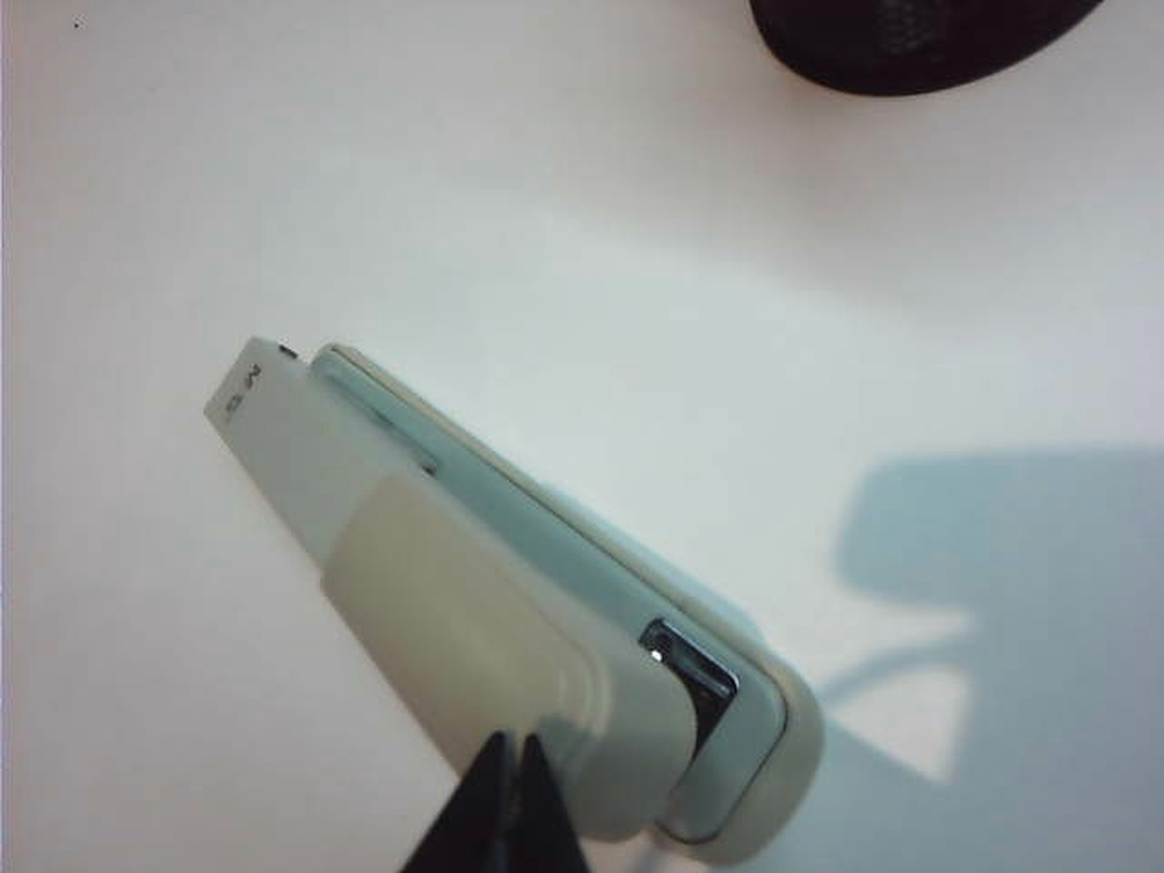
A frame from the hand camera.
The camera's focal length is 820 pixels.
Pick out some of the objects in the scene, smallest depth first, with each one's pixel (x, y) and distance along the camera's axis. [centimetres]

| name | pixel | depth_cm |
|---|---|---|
| white stapler | [490, 602] | 12.2 |
| black round object | [879, 48] | 17.0 |

